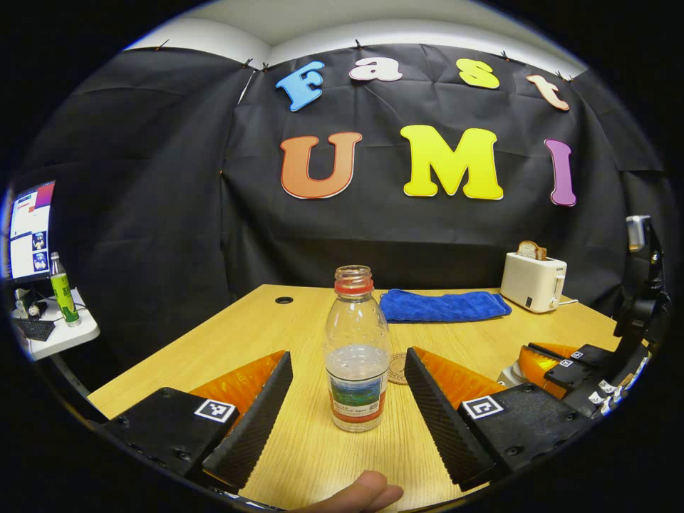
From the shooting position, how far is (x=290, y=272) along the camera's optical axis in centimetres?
74.7

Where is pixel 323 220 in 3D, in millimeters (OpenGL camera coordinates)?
(-56, 125, -687)

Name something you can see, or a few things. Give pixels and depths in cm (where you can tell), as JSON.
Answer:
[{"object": "pale wooden table", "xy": [238, 342], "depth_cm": 36.3}, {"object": "red neck ring", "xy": [354, 287]}]

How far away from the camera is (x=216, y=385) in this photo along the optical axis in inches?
3.35

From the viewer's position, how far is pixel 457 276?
0.646m

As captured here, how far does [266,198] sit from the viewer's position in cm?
71.8

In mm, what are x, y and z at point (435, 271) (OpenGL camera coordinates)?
(285, -50, -649)

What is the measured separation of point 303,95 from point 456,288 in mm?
997

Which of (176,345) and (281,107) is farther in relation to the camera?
(281,107)

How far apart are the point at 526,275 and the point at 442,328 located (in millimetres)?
315

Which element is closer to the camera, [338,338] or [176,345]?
[338,338]

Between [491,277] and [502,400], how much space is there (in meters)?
0.718

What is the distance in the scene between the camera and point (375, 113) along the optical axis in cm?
63.4

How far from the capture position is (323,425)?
186mm

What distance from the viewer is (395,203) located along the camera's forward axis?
0.640 meters

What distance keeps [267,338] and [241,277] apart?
46.1 centimetres

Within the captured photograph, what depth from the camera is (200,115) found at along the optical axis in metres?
0.586

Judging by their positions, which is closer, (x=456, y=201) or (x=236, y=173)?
(x=456, y=201)
